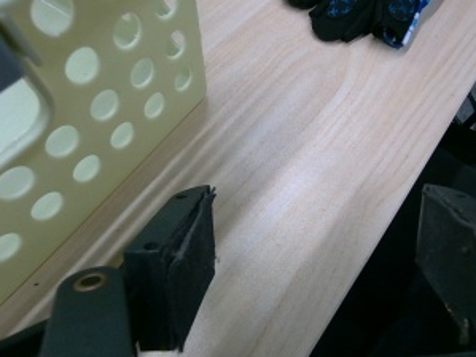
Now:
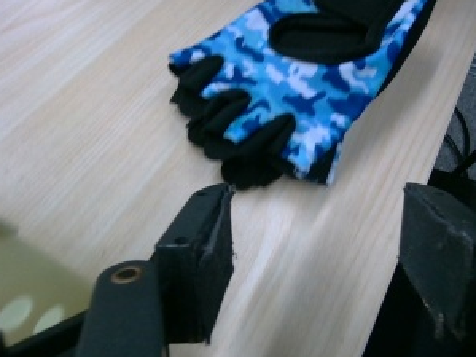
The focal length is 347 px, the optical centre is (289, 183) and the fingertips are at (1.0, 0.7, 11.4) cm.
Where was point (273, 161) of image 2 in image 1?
[359, 19]
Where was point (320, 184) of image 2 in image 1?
[396, 44]
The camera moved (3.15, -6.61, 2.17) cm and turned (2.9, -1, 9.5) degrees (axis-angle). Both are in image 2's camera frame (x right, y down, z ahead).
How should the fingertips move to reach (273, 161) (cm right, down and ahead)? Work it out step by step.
Match in image 1: (359, 19)
Lens distortion: small
With the camera's turn undone = (359, 19) rotated by (-2.9, 1, -9.5) degrees = (338, 30)
Disparity in y = 30 − 161 = -131 px
Pixels from centre = 30 − 183 = -153 px
Depth = (focal length × move down − pixels from centre × move ahead) / disparity = (347 × (-6.61) − (-153) × 2.17) / (-131) = (-2293.67 − (-332.01)) / (-131) = -1961.66 / (-131) = 15.0 cm
Right of the camera = (x − centre x) × depth / focal length = (273 − 289) × 15.0 / 347 = -0.7 cm
Down from the camera = (y − centre y) × depth / focal length = (161 − 183) × 15.0 / 347 = -1.0 cm
From the fingertips = (right, down, depth) − fingertips = (-0.7, -1.0, 15.0) − (1.0, 0.7, 11.4) = (-1.7, -1.7, 3.6) cm
Between the fingers? no
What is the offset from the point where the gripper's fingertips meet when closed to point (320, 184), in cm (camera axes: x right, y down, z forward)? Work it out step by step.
Match in image 1: (396, 44)
Lens distortion: small
With the camera's turn undone = (396, 44) rotated by (-2.9, 1, -9.5) degrees = (378, 47)
Disparity in y = 47 − 184 = -137 px
Pixels from centre = 47 − 183 = -136 px
Depth = (focal length × move down − pixels from centre × move ahead) / disparity = (347 × (-6.61) − (-136) × 2.17) / (-137) = (-2293.67 − (-295.12)) / (-137) = -1998.55 / (-137) = 14.6 cm
Right of the camera = (x − centre x) × depth / focal length = (320 − 289) × 14.6 / 347 = 1.3 cm
Down from the camera = (y − centre y) × depth / focal length = (184 − 183) × 14.6 / 347 = 0.0 cm
From the fingertips = (right, down, depth) − fingertips = (1.3, 0.0, 14.6) − (1.0, 0.7, 11.4) = (0.3, -0.7, 3.2) cm
Between the fingers? no
